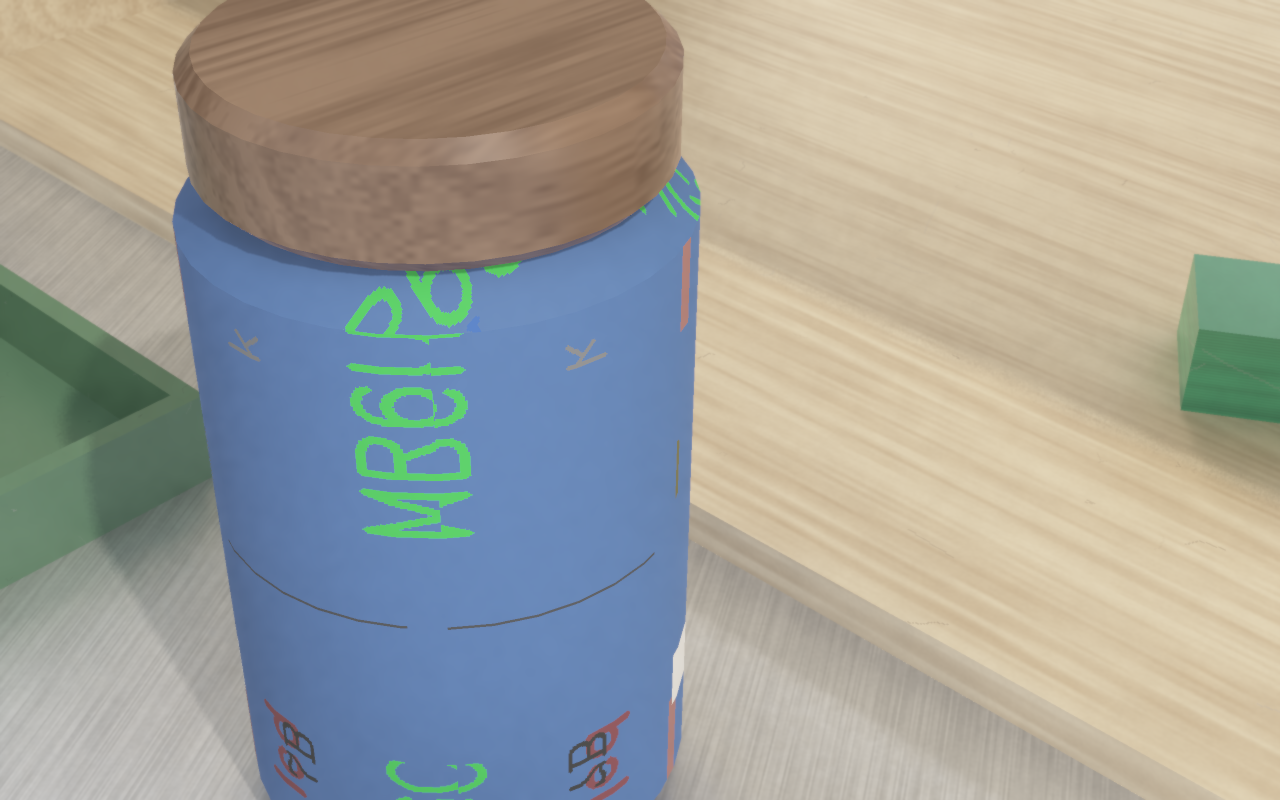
Operator: please estimate depth for the spot at (425, 64)
(a) 7 in (b) 4 in (c) 2 in
Robot: a
Operator: What's the z-distance of the spot at (714, 114) from the camera?
(a) 16 in (b) 27 in (c) 10 in
Robot: a
Operator: Depth reading at the jar at pixel (446, 387)?
(a) 7 in (b) 4 in
Robot: a
Operator: What is the distance between the camera and the spot at (613, 616)?
(a) 13 in (b) 8 in (c) 21 in (d) 5 in
Robot: b
Operator: am i right that the spot at (98, 21) is further from camera than the spot at (126, 454)
(a) No (b) Yes
Robot: b
